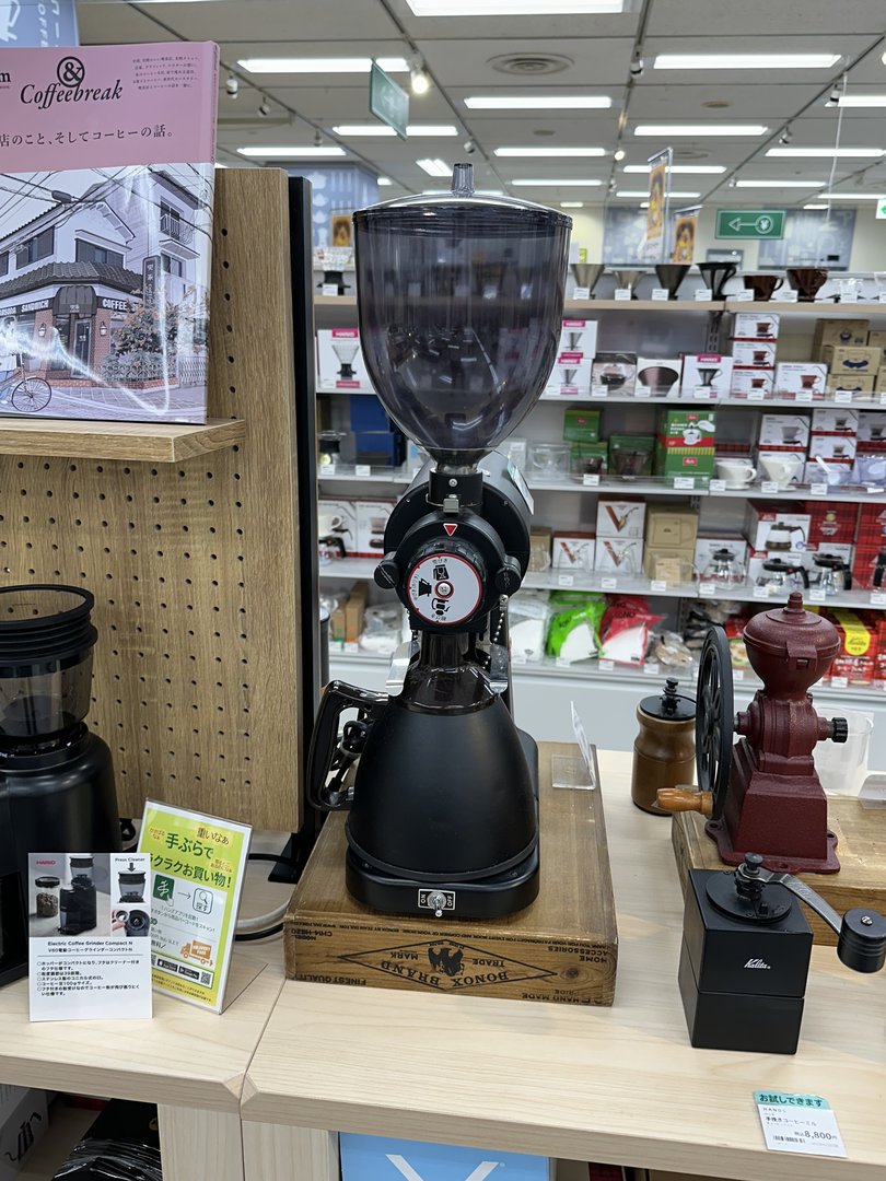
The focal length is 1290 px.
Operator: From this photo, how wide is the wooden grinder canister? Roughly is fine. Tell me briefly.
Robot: Best guess: 68 mm.
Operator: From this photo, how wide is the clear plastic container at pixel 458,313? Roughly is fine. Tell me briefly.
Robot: Best guess: 172 mm.
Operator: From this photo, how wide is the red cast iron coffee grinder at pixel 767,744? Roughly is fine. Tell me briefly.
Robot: Best guess: 141 mm.
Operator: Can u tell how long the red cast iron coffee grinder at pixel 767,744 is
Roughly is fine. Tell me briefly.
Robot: Approximately 242 mm.
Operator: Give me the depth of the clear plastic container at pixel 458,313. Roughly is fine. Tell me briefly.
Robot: About 1093 mm from the camera.
